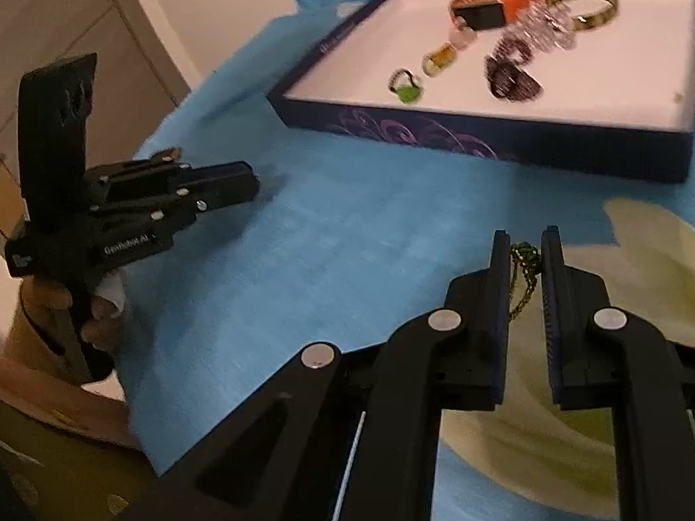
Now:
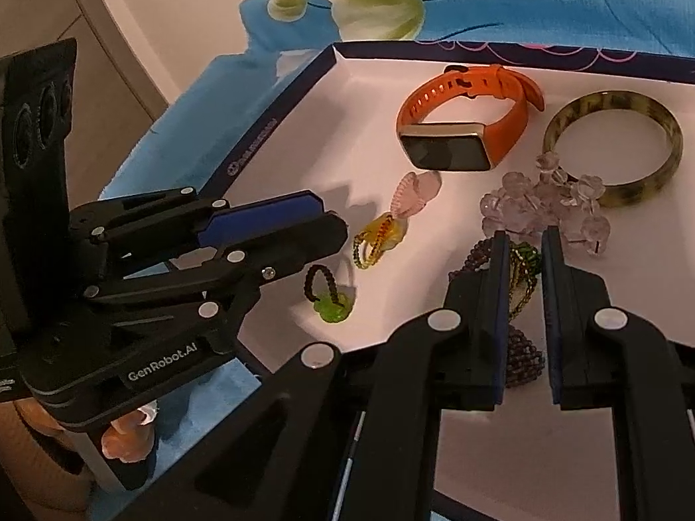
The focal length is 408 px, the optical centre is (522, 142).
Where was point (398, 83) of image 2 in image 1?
[439, 3]
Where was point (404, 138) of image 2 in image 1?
[455, 10]
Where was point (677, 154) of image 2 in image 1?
[615, 7]
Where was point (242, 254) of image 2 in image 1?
moved
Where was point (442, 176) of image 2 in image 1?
[476, 32]
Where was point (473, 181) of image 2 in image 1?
[496, 32]
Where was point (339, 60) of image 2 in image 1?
out of view
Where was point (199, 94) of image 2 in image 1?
[262, 41]
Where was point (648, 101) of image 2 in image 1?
out of view
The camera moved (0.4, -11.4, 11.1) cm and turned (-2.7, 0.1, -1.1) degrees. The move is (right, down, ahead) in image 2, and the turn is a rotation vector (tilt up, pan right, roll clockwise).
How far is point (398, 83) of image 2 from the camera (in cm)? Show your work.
Same point in image 1: (439, 3)
Lens distortion: too large to triangulate
Depth by eye ~ 24.8 cm
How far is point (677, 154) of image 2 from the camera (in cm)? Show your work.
Same point in image 1: (615, 7)
Lens distortion: too large to triangulate
Depth by eye ~ 15.8 cm
